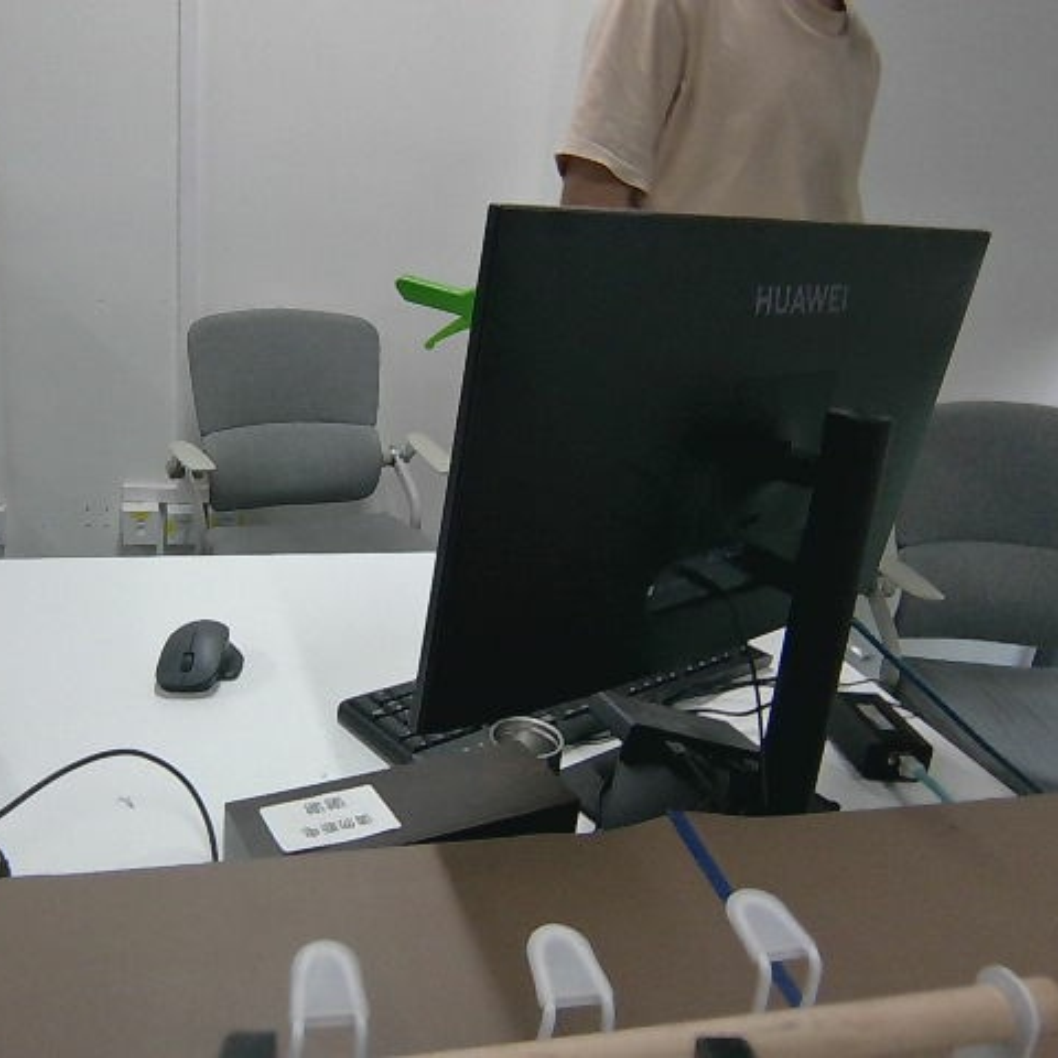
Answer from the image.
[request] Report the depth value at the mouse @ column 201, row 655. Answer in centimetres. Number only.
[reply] 93.0
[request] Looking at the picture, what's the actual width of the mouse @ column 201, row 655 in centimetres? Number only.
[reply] 7.4
